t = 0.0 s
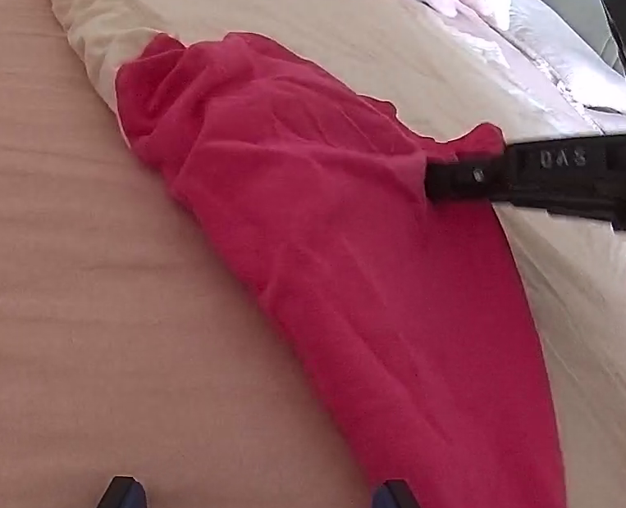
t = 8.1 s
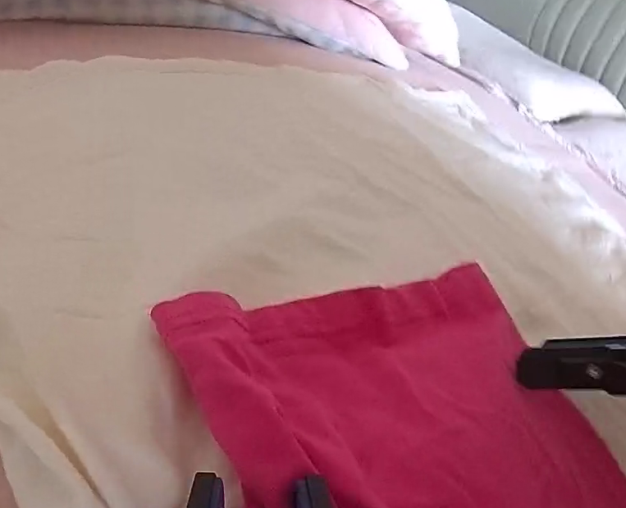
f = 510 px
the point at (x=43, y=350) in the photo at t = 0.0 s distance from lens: 11.3 centimeters
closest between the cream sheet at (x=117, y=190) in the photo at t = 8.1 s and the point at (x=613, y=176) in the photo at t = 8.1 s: the cream sheet at (x=117, y=190) in the photo at t = 8.1 s
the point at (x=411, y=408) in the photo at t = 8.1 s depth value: 17.4 centimeters
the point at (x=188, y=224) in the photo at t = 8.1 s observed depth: 23.6 centimeters
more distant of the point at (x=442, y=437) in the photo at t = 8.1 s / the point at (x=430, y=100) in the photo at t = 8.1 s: the point at (x=430, y=100) in the photo at t = 8.1 s
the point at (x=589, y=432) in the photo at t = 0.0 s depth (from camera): 18.4 centimeters
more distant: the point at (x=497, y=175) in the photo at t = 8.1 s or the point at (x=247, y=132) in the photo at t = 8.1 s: the point at (x=497, y=175) in the photo at t = 8.1 s
